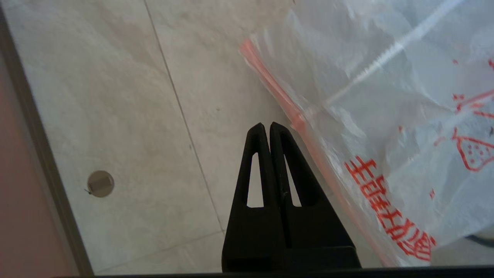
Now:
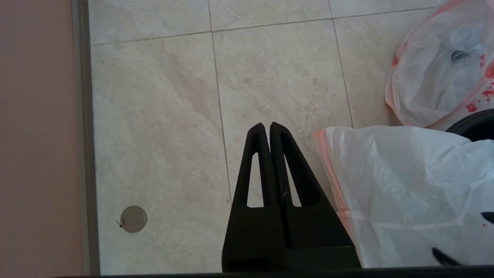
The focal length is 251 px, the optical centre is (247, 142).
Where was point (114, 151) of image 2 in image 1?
[63, 121]
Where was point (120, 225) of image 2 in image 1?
[89, 192]
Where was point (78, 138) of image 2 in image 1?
[17, 113]
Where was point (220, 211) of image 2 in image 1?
[185, 158]
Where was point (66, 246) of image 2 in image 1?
[34, 220]
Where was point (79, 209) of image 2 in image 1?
[40, 184]
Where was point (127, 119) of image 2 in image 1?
[67, 85]
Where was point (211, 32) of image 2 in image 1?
out of view
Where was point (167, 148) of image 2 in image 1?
[116, 105]
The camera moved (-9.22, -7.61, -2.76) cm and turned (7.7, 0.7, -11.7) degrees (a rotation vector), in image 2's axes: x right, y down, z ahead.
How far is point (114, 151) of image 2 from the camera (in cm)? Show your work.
Match in image 1: (63, 121)
Lens distortion: small
Without the rotation = (63, 121) rotated by (-7.7, -0.7, 11.7) degrees = (65, 117)
Disparity in x = 65 - 114 = -49 px
Pixels from centre = 65 - 247 = -182 px
Depth = (focal length · move right - pixels from centre · move ahead) / disparity = (251 · (-9.22) - (-182) · (-2.76)) / (-49) = (-2314.22 - 502.32) / (-49) = -2816.54 / (-49) = 57.5 cm
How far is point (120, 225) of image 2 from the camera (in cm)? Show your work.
Match in image 1: (89, 192)
Lens distortion: small
Without the rotation = (89, 192) rotated by (-7.7, -0.7, 11.7) degrees = (70, 193)
Disparity in x = 70 - 120 = -50 px
Pixels from centre = 70 - 247 = -177 px
Depth = (focal length · move right - pixels from centre · move ahead) / disparity = (251 · (-9.22) - (-177) · (-2.76)) / (-50) = (-2314.22 - 488.52) / (-50) = -2802.74 / (-50) = 56.1 cm
